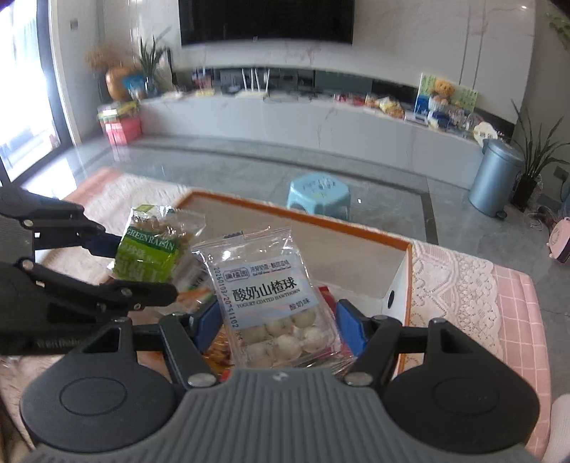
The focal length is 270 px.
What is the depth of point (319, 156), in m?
1.550
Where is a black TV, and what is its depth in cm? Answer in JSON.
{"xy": [205, 20], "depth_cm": 128.4}
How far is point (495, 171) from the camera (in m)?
1.029
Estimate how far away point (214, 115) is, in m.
1.628
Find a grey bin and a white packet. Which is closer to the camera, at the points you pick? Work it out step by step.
Grey bin: at (501, 163), depth: about 97.9 cm
White packet: at (278, 317), depth: about 12.8 cm
Compare the depths: 12.8 < 97.9
Closer: white packet
